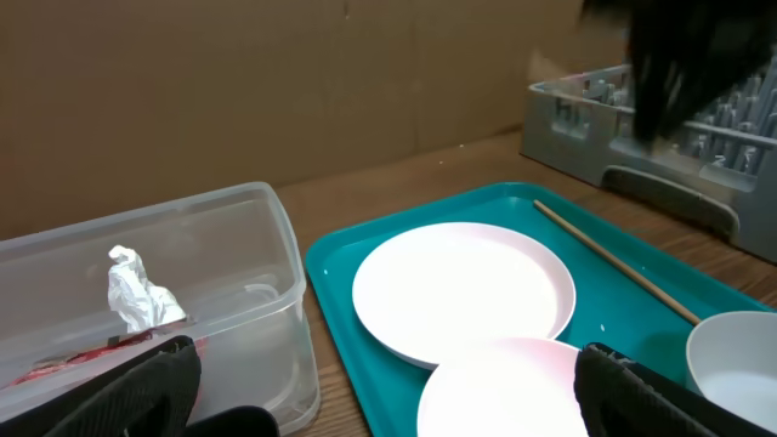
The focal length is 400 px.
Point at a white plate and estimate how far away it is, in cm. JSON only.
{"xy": [459, 284], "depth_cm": 36.1}
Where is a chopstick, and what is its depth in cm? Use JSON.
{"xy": [619, 265], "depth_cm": 36.3}
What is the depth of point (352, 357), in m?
0.299
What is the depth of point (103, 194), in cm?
53.3
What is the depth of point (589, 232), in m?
0.414
